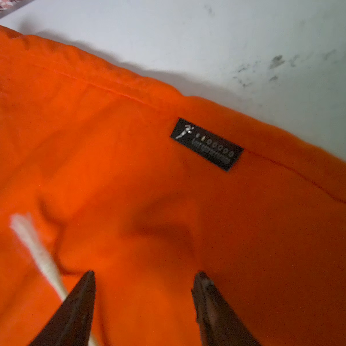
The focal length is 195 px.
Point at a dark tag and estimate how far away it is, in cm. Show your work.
Pixel: (206, 144)
Edges: (176, 124), (236, 161)
Size in pixels = sqrt((236 - 176)^2 + (161 - 124)^2) = 70 px
Physical size ≈ 3.9 cm
Distance from the camera = focal length * physical size / size in pixels = 195 * 3.9 / 70 = 10.9 cm
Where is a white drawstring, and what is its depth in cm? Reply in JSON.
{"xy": [36, 243], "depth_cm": 14.4}
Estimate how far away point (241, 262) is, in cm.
10.1
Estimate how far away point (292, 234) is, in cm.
9.4
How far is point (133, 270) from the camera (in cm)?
11.9
